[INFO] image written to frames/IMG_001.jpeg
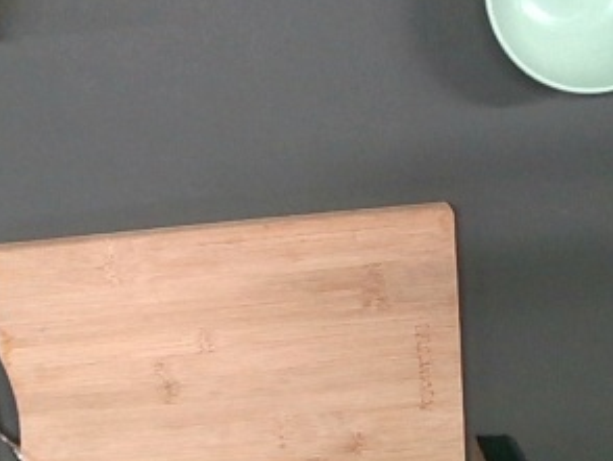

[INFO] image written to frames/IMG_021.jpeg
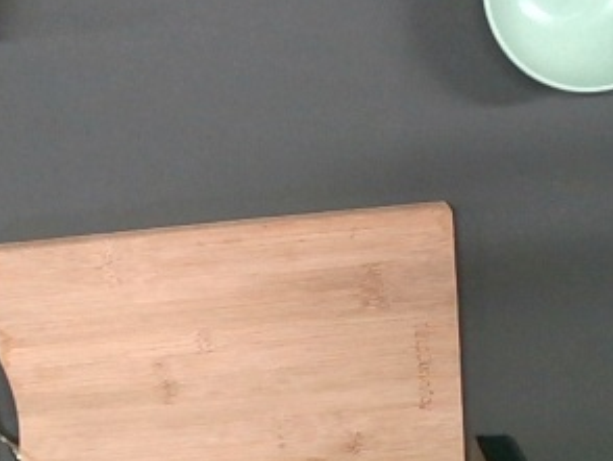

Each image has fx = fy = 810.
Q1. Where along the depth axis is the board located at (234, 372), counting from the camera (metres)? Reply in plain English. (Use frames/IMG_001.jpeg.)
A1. It's 0.587 meters away.

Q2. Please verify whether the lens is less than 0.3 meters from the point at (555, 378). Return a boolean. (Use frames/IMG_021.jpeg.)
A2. false

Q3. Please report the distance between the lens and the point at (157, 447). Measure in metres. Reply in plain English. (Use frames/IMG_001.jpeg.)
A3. Roughly 0.605 meters.

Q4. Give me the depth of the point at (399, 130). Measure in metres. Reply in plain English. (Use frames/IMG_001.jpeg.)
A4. I'd estimate 0.549 meters.

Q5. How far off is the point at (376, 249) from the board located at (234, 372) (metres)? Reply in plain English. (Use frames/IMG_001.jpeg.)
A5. That's roughly 0.136 meters.

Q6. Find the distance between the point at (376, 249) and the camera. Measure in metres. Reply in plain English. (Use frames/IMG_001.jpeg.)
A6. Roughly 0.559 meters from the viewpoint.

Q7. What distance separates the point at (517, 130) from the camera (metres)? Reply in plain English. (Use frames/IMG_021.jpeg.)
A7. Approximately 0.550 meters.

